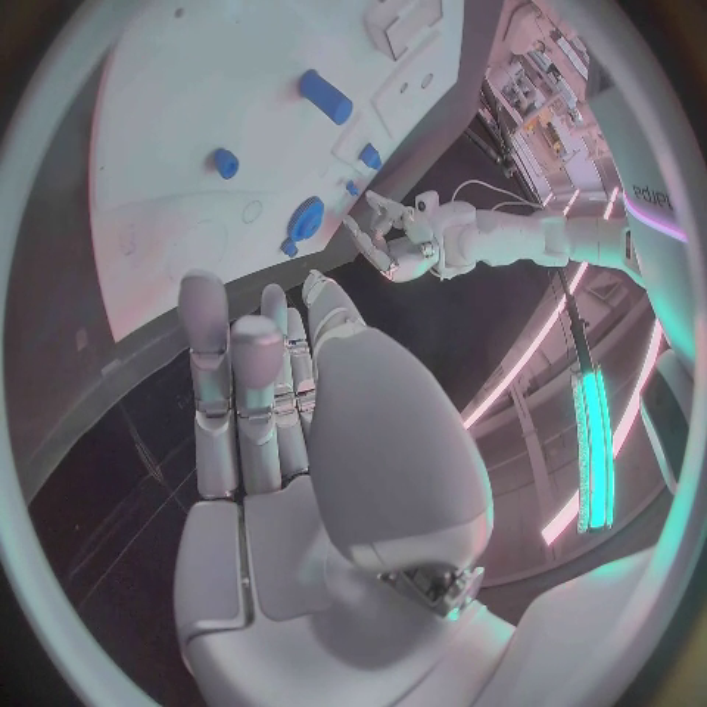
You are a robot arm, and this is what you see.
the spot at [383, 178] camera distance	365 mm
the spot at [492, 181]–the spot at [174, 311] distance	931 mm
the spot at [174, 311] z-depth	187 mm
the spot at [231, 198] depth from viewpoint	139 mm
3D distance between the spot at [351, 161] and the spot at [231, 198]	167 mm
the spot at [184, 405] camera distance	614 mm
